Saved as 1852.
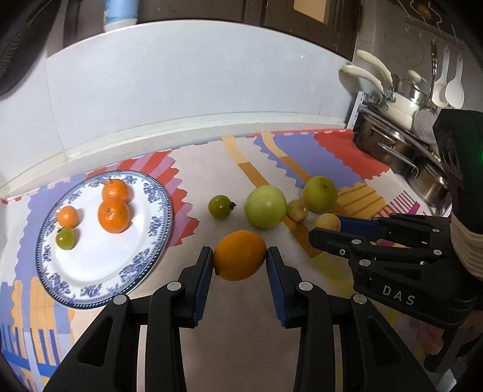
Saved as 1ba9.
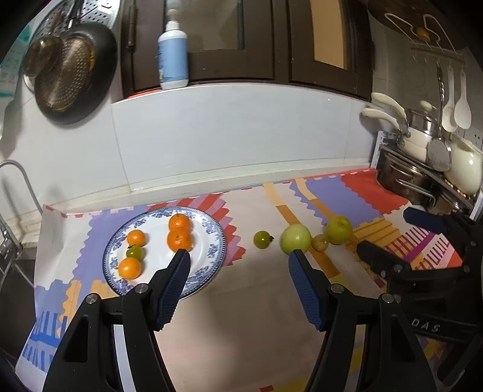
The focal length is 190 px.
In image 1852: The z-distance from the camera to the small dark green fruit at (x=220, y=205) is 209 millimetres.
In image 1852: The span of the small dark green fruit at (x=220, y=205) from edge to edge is 28 millimetres.
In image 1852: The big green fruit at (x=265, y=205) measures 49 millimetres across.
